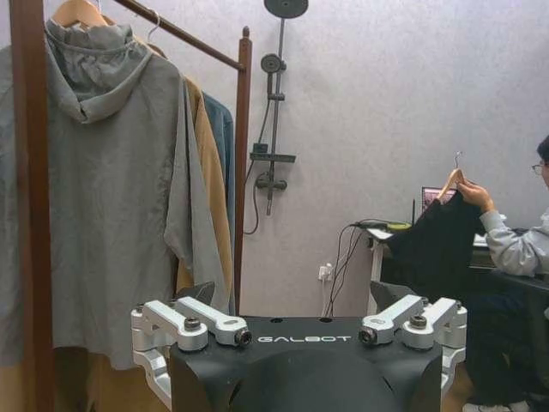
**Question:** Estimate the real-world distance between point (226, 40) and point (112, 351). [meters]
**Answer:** Around 1.887m.

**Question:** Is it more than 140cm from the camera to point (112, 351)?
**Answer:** No

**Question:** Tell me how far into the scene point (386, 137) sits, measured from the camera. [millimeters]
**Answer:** Point (386, 137) sits about 2112mm away.

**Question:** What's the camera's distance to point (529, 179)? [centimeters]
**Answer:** Roughly 211.8cm from the viewpoint.

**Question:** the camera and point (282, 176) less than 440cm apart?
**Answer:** Yes

